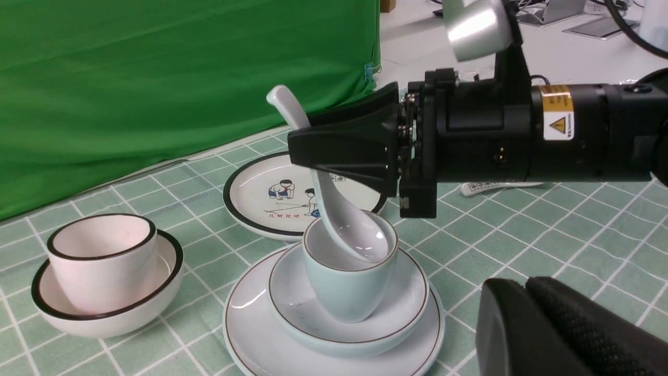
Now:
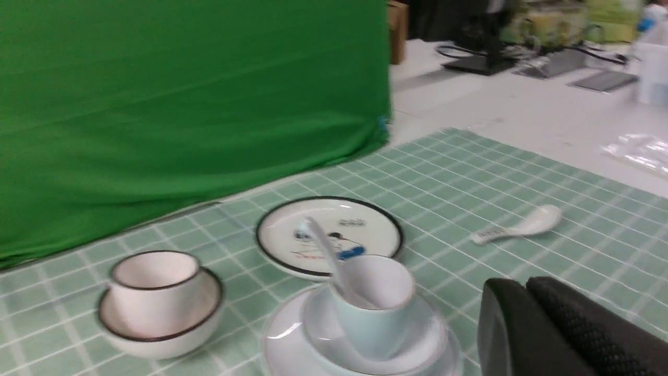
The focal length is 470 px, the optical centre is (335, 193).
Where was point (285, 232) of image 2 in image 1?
[258, 190]
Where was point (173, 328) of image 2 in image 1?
[122, 301]
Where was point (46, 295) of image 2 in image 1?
out of view
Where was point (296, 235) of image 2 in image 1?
[270, 192]
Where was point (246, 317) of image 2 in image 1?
[210, 284]
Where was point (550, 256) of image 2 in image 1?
[543, 206]
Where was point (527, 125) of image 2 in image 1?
hidden
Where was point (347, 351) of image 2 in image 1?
[321, 316]
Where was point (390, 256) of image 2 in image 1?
[371, 210]
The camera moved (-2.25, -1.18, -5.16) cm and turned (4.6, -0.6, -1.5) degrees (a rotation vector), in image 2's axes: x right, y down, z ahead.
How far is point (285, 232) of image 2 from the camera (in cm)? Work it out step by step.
Same point in image 1: (258, 190)
Lens distortion: small
Without the rotation = (258, 190) rotated by (-4.6, 0.6, 1.5) degrees = (262, 226)
Parallax in x = 262 - 285 = -23 px
Pixels from centre = 262 - 335 = -73 px
Depth = (focal length * move right - pixels from centre * move ahead) / parallax = (470 * (-2.25) - (-73) * (-5.16)) / (-23) = (-1057.5 - 376.68) / (-23) = -1434.18 / (-23) = 62.4 cm
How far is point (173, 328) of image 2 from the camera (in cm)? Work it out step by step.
Same point in image 1: (122, 301)
Lens distortion: small
Without the rotation = (122, 301) rotated by (-4.6, 0.6, 1.5) degrees = (120, 335)
Parallax in x = 120 - 173 = -53 px
Pixels from centre = 120 - 335 = -215 px
Depth = (focal length * move right - pixels from centre * move ahead) / parallax = (470 * (-2.25) - (-215) * (-5.16)) / (-53) = (-1057.5 - 1109.4) / (-53) = -2166.9 / (-53) = 40.9 cm
